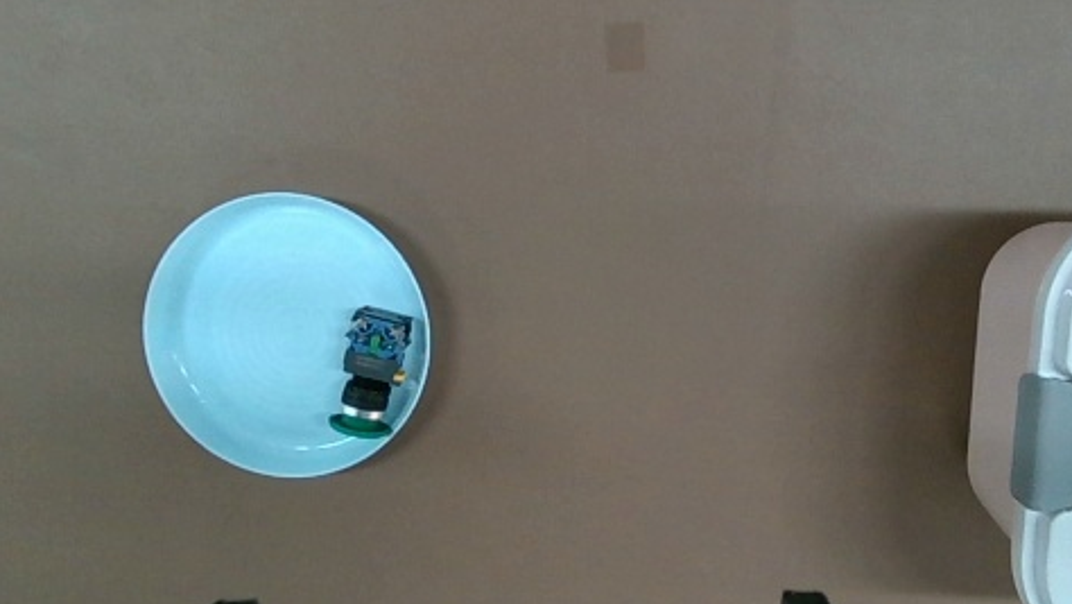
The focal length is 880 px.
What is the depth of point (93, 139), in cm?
56.0
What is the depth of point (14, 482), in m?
0.593
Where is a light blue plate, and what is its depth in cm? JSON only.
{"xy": [254, 292], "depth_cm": 56.9}
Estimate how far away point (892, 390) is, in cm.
56.4
